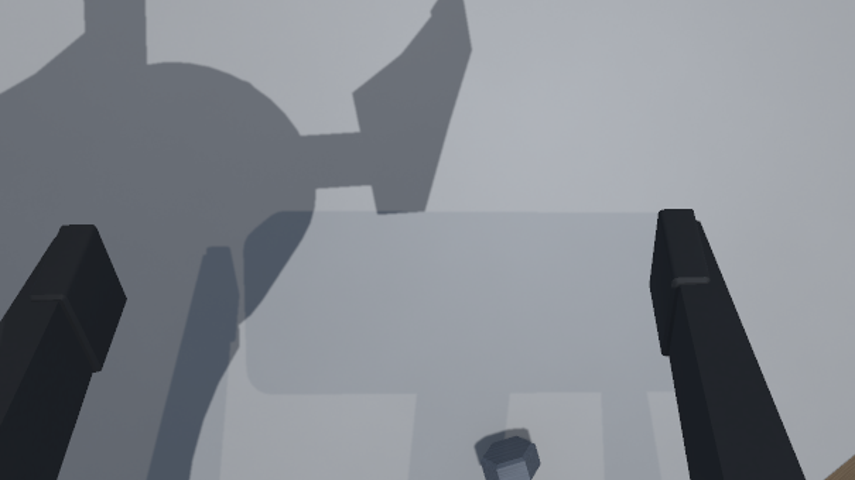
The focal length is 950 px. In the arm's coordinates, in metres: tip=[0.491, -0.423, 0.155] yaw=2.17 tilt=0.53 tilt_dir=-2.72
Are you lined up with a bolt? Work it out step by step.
Bolt: at (515, 476)
Where the gripper would land: (388, 117)
Gap right in the image: about 0.034 m
Gap up in the image: about -0.110 m
Image right, in the arm's axes = (cos(yaw), sin(yaw)) = (cos(2.17), sin(2.17)) = (-0.564, 0.826)
Image up, in the arm's axes = (-sin(yaw), cos(yaw)) = (-0.826, -0.564)
Move = gap right * image right + gap up * image up = 0.034 * (-0.564, 0.826) + (-0.110) * (-0.826, -0.564) = (0.072, 0.090) m
Target = tip + move = (0.491, -0.423) + (0.072, 0.090) = (0.563, -0.333) m
Distance to move = sqrt(0.072^2 + 0.090^2) = 0.115 m
Lined up (within 0.02 m)? 0.115 >= 0.02, so no
